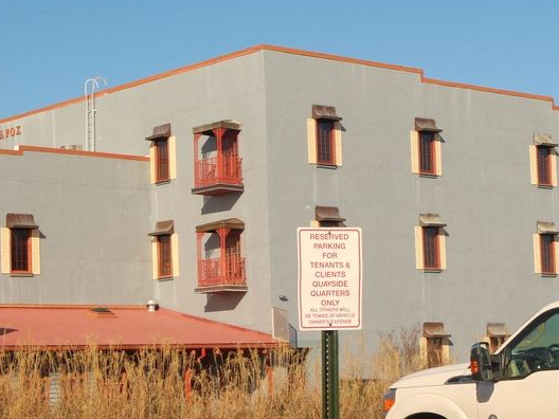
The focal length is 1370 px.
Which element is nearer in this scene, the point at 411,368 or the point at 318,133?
the point at 411,368

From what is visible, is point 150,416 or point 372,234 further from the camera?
point 372,234

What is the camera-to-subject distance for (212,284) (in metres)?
45.7

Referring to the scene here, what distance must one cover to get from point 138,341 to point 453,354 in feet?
39.4

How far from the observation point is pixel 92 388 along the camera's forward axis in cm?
1580

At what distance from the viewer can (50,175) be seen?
46510 millimetres

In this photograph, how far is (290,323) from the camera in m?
44.8

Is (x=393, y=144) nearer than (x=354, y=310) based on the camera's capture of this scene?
No

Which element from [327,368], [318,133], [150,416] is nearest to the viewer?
[327,368]

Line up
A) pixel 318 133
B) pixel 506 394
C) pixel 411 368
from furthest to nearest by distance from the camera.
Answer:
pixel 318 133, pixel 411 368, pixel 506 394

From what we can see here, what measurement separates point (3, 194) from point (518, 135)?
19527 millimetres

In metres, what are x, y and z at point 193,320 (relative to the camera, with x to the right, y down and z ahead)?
(-2.89, 3.71, 46.11)

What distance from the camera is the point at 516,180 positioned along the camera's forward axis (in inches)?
2044

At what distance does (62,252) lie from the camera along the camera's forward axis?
4650 cm

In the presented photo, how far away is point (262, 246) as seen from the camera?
146 ft

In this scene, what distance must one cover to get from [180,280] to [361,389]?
29.4 meters

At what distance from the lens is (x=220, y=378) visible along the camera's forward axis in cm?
1763

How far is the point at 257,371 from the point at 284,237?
2699 cm

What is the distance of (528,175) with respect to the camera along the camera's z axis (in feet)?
172

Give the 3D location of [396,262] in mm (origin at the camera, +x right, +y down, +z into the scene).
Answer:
(4050, 1850, 47473)

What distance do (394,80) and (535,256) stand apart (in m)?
9.39

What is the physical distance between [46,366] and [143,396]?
1.42m

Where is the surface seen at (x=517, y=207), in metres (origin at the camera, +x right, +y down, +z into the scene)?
(9.00, -0.06, 51.86)
